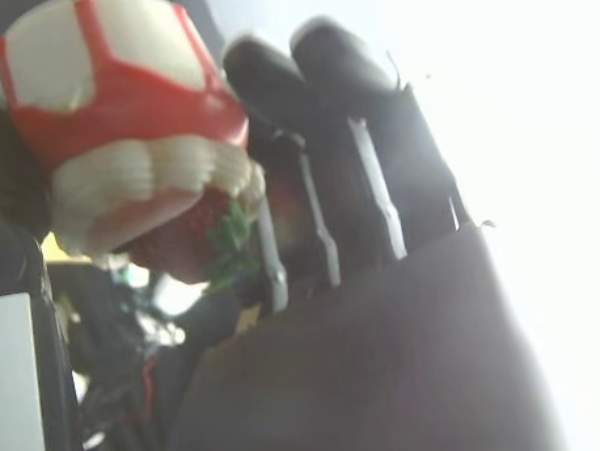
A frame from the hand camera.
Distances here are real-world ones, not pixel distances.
Length of the straight line joining point (130, 338) and point (92, 397)?
Answer:
4.1 in
Length of the straight line joining point (96, 355) and point (385, 19)?
Answer:
21.3 in
How far into the scene is point (130, 338), counting from the camera?
Answer:
22.5 in
Can you tell how far point (129, 338) is from the camera?
Answer:
22.5 in
Measure how much further back point (92, 397) is relative to point (385, 19).
Answer:
12.9 in
How much distance separates the camera from point (96, 355)?
Answer:
22.5 in
